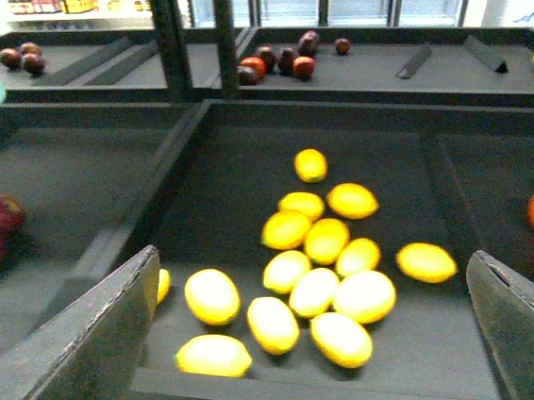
**What's the end-to-end length of the lemon at (425, 262) in cm?**
Approx. 8.5 cm

**will need to grip the lemon at (425, 262), how wide is it
Measure in cm.**
Approx. 5.8 cm

